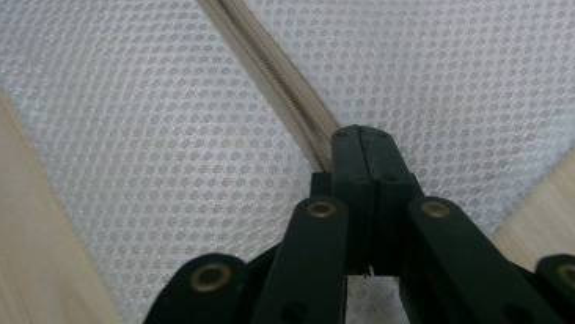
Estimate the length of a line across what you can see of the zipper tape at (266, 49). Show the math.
True span: about 1.4 cm
Opposite edges: (241, 60), (273, 37)
Apparent span = sqrt((273 - 241)^2 + (60 - 37)^2) = 39 px
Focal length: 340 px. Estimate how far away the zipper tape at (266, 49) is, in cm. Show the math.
Depth = focal length * true span / apparent span = 340 * 1.4 / 39 = 12.2 cm
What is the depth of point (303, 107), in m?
0.118
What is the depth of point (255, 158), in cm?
11.3
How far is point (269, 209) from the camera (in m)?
0.101
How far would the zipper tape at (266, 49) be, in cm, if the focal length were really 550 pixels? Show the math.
Depth = focal length * true span / apparent span = 550 * 1.4 / 39 = 19.7 cm
